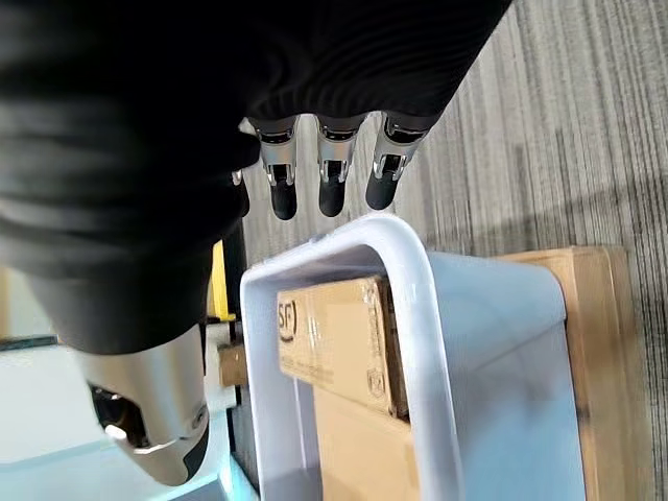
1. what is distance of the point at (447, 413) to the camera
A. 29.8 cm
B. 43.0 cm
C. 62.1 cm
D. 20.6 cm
D
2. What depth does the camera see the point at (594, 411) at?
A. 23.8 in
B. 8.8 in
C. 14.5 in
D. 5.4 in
C
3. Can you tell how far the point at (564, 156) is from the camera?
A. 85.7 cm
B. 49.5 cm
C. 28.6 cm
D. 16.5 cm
B
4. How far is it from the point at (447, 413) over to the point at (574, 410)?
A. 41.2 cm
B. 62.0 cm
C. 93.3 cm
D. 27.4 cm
D
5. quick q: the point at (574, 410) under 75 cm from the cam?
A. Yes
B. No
A
